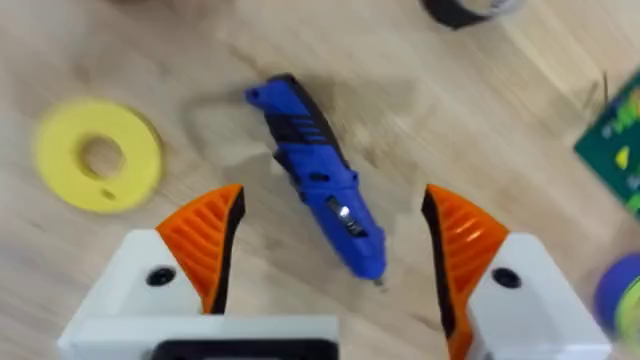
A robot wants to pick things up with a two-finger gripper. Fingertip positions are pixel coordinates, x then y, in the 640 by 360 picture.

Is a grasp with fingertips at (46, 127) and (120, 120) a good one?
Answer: No

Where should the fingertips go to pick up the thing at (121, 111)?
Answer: [[62, 92], [104, 153]]

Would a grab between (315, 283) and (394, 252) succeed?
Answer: No

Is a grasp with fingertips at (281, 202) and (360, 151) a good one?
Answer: Yes

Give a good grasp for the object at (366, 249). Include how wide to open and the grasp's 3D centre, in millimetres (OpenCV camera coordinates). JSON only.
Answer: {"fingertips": [[287, 200], [358, 156]], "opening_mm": 77, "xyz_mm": [-1, 4, 336]}

